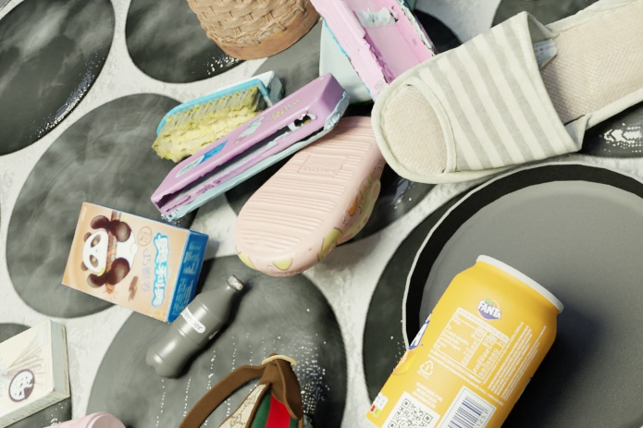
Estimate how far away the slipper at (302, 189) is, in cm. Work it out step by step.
Edge pixels: (240, 259), (381, 153)
True size across the view ~ 15.4 cm
Size in the image = sqrt((381 - 240)**2 + (259 - 153)**2) = 176 px
Focal length ~ 850 px
Depth = focal length * true size / size in the image = 850 * 15.4 / 176 = 74.4 cm
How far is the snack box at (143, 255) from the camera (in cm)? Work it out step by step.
Edge pixels: (71, 247), (197, 281)
True size across the view ~ 12.8 cm
Size in the image = sqrt((197 - 71)**2 + (281 - 247)**2) = 131 px
Depth = focal length * true size / size in the image = 850 * 12.8 / 131 = 83.1 cm
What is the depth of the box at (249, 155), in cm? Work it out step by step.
Edge pixels: (156, 206), (345, 92)
True size across the view ~ 20.6 cm
Size in the image = sqrt((345 - 156)**2 + (206 - 92)**2) = 221 px
Depth = focal length * true size / size in the image = 850 * 20.6 / 221 = 79.2 cm
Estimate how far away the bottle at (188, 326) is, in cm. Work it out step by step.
Edge pixels: (239, 279), (154, 371)
True size across the view ~ 11.3 cm
Size in the image = sqrt((239 - 154)**2 + (371 - 279)**2) = 125 px
Depth = focal length * true size / size in the image = 850 * 11.3 / 125 = 76.8 cm
